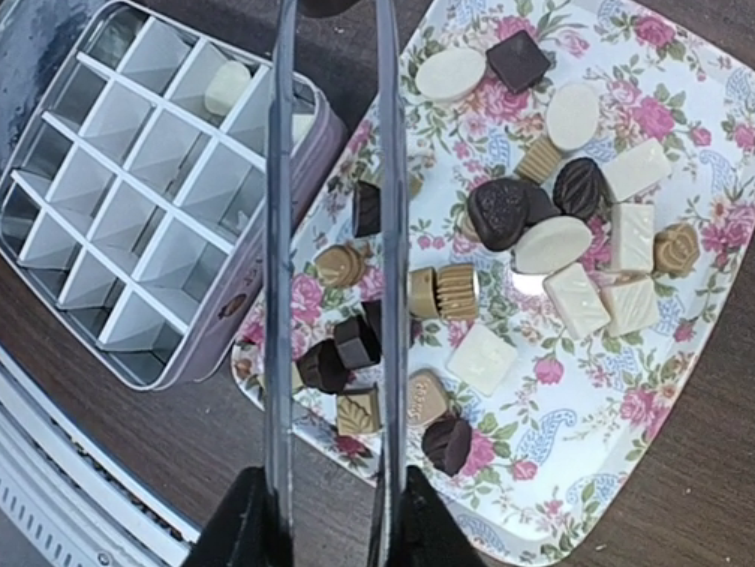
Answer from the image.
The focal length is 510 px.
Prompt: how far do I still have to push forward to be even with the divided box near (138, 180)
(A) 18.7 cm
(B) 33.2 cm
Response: (A) 18.7 cm

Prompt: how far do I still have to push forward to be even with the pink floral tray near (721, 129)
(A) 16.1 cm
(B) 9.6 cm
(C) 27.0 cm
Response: (A) 16.1 cm

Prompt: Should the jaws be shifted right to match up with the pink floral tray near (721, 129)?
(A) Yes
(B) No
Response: (A) Yes

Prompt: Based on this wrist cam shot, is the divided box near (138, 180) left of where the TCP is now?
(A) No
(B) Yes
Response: (B) Yes

